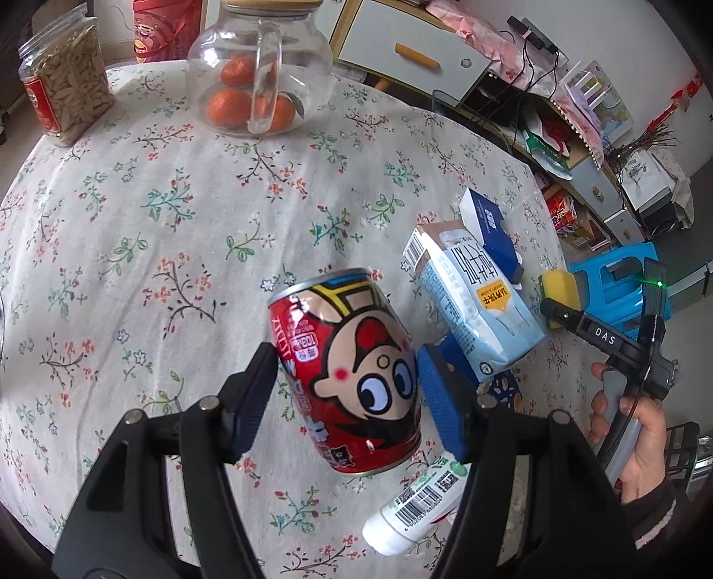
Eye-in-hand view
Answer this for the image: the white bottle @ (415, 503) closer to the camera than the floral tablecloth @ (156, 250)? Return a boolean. true
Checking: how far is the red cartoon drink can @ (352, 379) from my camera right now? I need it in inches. about 3.7 in
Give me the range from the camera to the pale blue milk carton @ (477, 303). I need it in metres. about 0.166 m
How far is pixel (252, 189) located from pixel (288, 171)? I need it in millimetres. about 35 mm
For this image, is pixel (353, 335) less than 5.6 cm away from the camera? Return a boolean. false
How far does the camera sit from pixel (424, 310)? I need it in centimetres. about 20.9 cm
